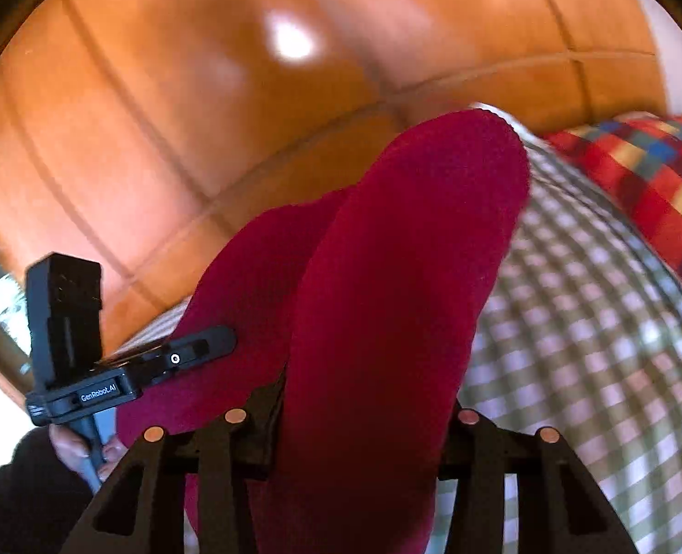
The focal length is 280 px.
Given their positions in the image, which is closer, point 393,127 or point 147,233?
point 393,127

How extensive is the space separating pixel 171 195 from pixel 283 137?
0.245 meters

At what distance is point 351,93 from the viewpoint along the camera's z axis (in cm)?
34.9

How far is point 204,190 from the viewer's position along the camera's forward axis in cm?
45.4

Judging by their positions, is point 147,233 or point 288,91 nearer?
point 288,91

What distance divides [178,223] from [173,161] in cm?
13.4

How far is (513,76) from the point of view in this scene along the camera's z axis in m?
0.294

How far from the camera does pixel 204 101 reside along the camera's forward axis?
347 mm

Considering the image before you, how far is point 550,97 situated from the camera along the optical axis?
0.981ft

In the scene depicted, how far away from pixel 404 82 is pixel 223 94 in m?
0.268

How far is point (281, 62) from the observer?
0.315 m

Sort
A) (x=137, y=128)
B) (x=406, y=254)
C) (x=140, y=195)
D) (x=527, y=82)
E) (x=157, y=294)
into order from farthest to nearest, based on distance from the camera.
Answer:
(x=157, y=294) > (x=140, y=195) > (x=137, y=128) > (x=527, y=82) > (x=406, y=254)

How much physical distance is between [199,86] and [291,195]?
0.823 ft

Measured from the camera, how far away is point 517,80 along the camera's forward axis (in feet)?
0.974

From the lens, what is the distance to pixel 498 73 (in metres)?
0.298

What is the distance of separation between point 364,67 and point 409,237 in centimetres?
36.3

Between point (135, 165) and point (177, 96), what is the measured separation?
0.165 m

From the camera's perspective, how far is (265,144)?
0.402 m

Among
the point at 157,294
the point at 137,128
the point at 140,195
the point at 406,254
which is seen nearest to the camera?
the point at 406,254

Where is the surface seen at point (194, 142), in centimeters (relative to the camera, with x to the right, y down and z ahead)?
(-24.4, -22.7, 39.3)

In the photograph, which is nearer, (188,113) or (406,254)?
(406,254)

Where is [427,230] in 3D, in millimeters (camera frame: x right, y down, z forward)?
(29, -16, 93)

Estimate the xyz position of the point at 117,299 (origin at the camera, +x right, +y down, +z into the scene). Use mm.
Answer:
(-652, 54, 640)
